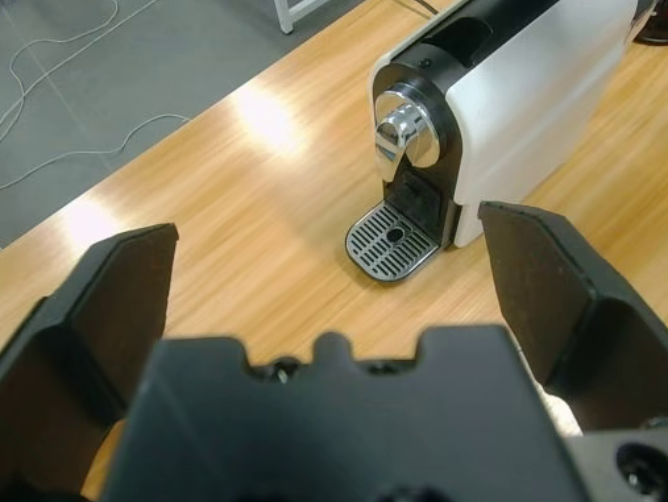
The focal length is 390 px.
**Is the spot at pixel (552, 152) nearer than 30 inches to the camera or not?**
Yes.

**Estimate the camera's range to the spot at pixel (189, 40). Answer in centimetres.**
It's about 201.7 centimetres away.

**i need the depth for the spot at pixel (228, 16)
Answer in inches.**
I'd say 81.0 inches.

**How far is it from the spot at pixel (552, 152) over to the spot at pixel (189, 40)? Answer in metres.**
I'd say 2.138 metres.

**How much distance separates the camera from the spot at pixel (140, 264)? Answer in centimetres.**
The camera is 10.1 centimetres from the spot at pixel (140, 264).

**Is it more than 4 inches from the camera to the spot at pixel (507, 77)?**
Yes.

